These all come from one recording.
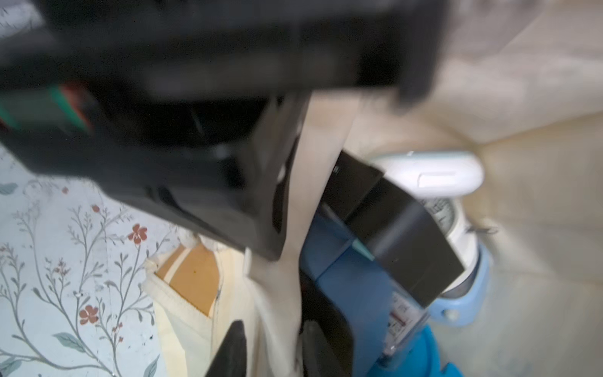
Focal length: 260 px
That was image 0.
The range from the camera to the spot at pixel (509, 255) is 25.4 centimetres.
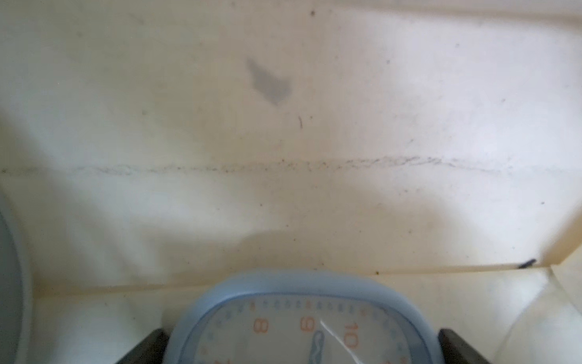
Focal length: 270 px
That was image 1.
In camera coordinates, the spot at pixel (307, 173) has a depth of 10.1 centimetres.
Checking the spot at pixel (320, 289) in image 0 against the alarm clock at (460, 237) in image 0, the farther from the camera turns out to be the alarm clock at (460, 237) in image 0.
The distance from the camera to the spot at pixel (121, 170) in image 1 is 9.7 centimetres.
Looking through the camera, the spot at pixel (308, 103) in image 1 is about 8.7 centimetres away.
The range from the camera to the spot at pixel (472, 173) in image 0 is 22.9 centimetres.
